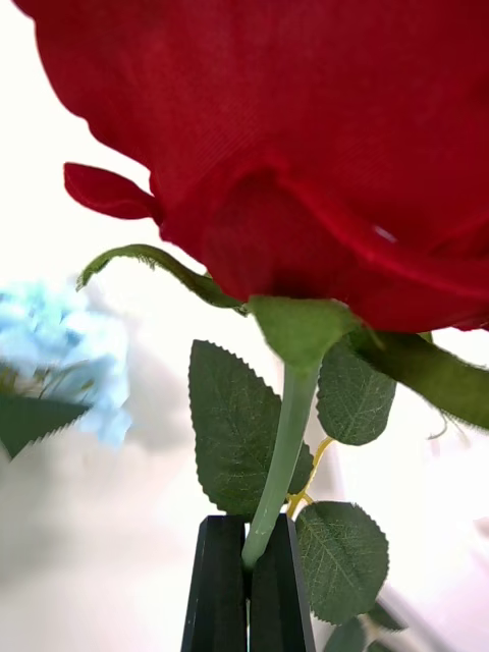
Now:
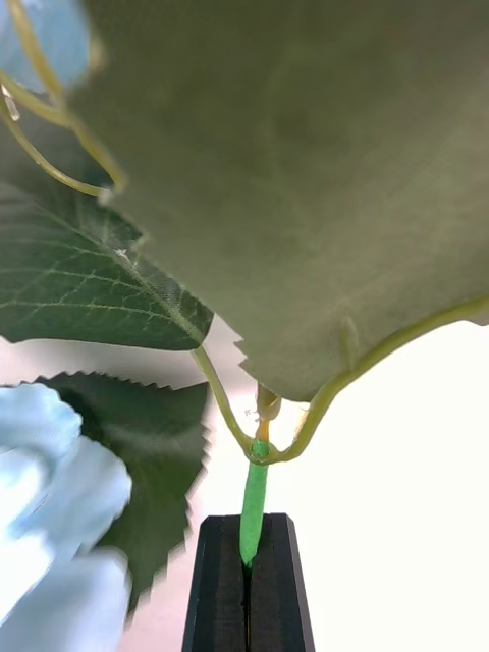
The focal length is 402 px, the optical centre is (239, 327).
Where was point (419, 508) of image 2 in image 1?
[119, 457]
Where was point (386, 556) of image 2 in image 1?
[109, 483]
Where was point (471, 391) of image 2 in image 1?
[130, 399]
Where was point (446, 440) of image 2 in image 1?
[124, 423]
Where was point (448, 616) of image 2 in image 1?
[145, 512]
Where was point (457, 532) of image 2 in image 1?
[140, 467]
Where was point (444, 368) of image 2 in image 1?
[116, 390]
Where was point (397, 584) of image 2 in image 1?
[118, 497]
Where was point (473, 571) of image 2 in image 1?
[152, 487]
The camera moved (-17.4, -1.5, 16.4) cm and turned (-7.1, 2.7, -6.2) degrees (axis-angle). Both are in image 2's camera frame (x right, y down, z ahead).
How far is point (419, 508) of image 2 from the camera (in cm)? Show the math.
Match in image 1: (119, 457)
Lens distortion: small
With the camera's turn undone = (119, 457) rotated by (7.1, -2.7, 6.2) degrees = (91, 391)
Parallax in x = 91 - 419 = -328 px
Pixels from centre = 91 - 239 = -148 px
Depth = (focal length * move right - pixels from centre * move ahead) / parallax = (402 * (-17.4) - (-148) * 16.4) / (-328) = (-6994.8 - (-2427.2)) / (-328) = -4567.6 / (-328) = 13.9 cm
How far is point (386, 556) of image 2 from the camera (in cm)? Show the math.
Match in image 1: (109, 483)
Lens distortion: small
With the camera's turn undone = (109, 483) rotated by (7.1, -2.7, 6.2) degrees = (80, 415)
Parallax in x = 80 - 386 = -306 px
Pixels from centre = 80 - 239 = -159 px
Depth = (focal length * move right - pixels from centre * move ahead) / parallax = (402 * (-17.4) - (-159) * 16.4) / (-306) = (-6994.8 - (-2607.6)) / (-306) = -4387.2 / (-306) = 14.3 cm
